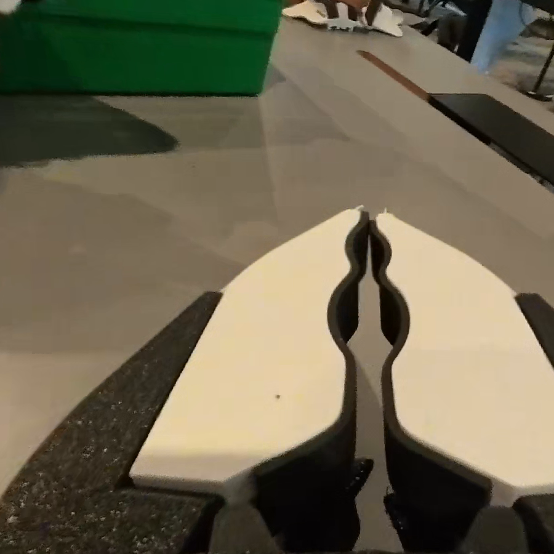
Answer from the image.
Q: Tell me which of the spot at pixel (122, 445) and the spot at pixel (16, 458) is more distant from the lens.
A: the spot at pixel (16, 458)
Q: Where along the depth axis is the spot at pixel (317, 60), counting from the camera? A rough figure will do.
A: 51 cm
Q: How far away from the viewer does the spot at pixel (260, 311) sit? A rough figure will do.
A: 9 cm
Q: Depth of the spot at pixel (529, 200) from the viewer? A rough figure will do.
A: 35 cm
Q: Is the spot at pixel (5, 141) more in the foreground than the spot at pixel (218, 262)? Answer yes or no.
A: no
